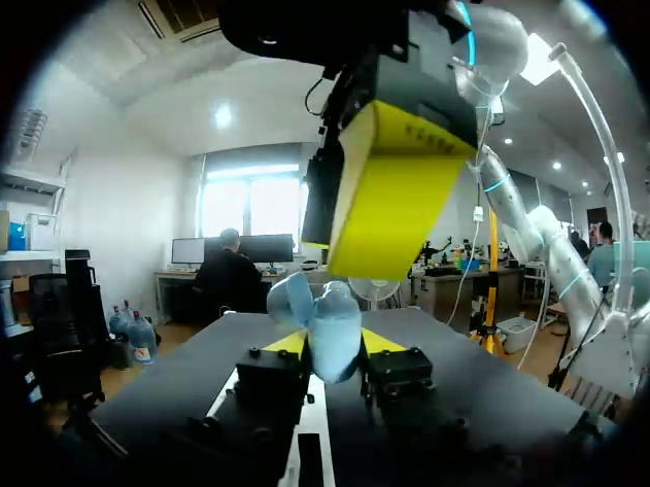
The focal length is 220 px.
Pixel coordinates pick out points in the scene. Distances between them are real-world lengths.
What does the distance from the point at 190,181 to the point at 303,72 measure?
2.364 m

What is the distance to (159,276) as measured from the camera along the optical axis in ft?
6.913

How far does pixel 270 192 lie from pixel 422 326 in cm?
281.9

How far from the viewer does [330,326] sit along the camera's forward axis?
0.272 feet

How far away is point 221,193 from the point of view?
9.701 feet

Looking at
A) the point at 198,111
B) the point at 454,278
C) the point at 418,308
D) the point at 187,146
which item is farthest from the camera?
the point at 187,146

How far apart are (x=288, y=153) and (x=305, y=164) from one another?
29.8cm

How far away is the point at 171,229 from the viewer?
2524mm

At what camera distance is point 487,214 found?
2636mm

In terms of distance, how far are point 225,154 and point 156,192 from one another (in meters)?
1.210

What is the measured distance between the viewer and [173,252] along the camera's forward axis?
2.442m

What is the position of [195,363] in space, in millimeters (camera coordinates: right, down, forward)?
(-257, 232, 319)

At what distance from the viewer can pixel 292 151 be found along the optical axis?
2.874 m

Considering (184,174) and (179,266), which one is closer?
(179,266)

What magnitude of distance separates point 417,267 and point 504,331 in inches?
38.76

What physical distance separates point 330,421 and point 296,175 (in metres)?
2.993

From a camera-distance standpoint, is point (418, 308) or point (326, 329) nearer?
point (326, 329)

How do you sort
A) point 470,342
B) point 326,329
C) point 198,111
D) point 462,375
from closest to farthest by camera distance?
point 326,329
point 462,375
point 470,342
point 198,111

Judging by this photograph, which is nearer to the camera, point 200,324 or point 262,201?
point 200,324

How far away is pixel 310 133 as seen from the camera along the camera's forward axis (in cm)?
264.9

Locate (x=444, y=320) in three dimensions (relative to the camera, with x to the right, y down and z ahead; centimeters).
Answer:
(89.5, 57.9, 137.9)

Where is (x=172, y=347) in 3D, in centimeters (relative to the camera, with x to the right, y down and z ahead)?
(-153.5, 101.8, 158.0)

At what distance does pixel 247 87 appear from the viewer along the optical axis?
1.669m
